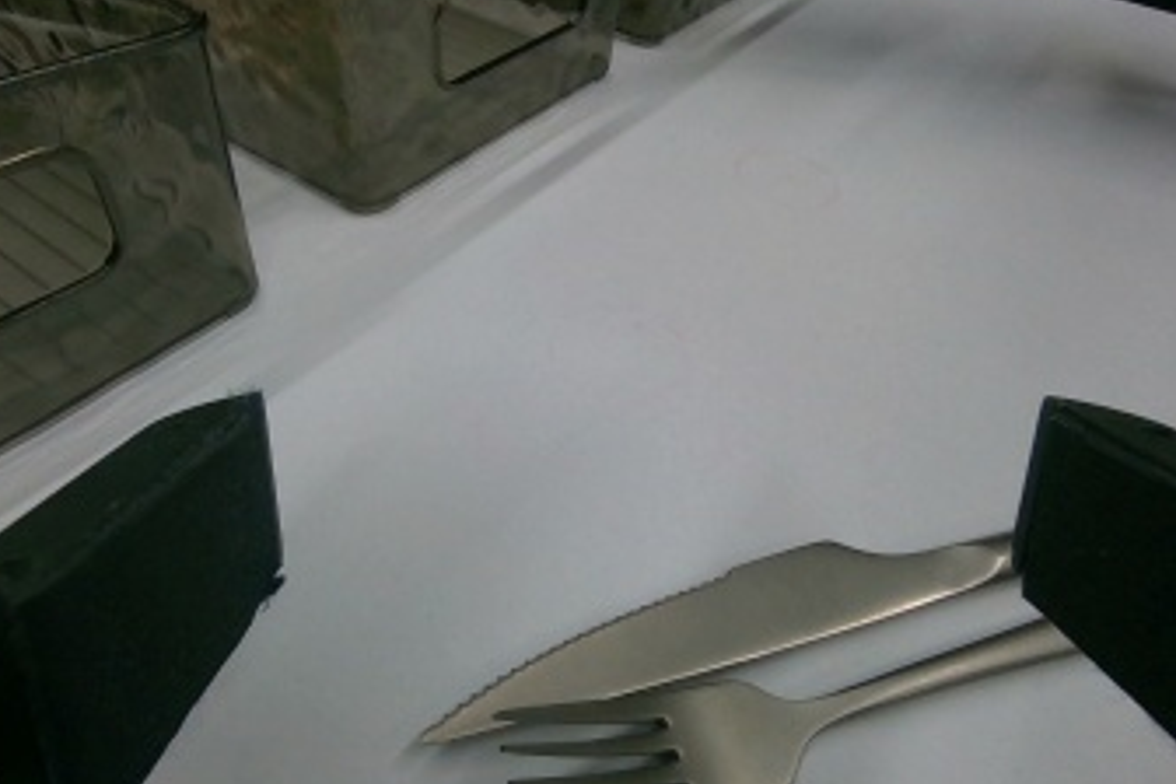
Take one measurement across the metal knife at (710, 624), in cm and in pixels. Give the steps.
Real span ~ 1.7 cm
Opposite edges: (700, 588), (723, 665)
Apparent span = sqrt((723 - 700)**2 + (665 - 588)**2) = 80 px
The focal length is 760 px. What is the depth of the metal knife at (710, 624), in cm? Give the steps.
Distance from the camera = focal length * real span / apparent span = 760 * 1.7 / 80 = 16.1 cm
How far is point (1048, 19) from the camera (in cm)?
44.4
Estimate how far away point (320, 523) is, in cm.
17.0
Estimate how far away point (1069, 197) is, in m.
0.305
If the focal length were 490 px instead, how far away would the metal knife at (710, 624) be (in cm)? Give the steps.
Distance from the camera = focal length * real span / apparent span = 490 * 1.7 / 80 = 10.4 cm
